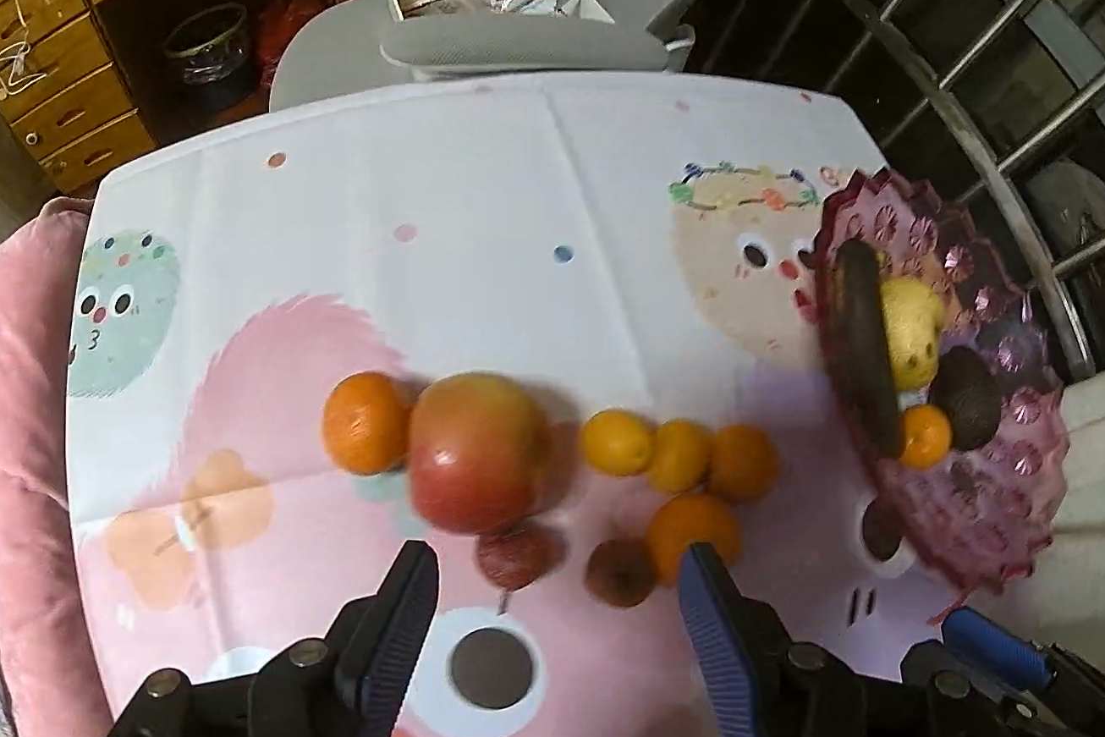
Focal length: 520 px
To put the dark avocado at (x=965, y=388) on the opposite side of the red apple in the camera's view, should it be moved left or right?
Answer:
left
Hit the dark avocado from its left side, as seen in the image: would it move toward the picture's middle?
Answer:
no
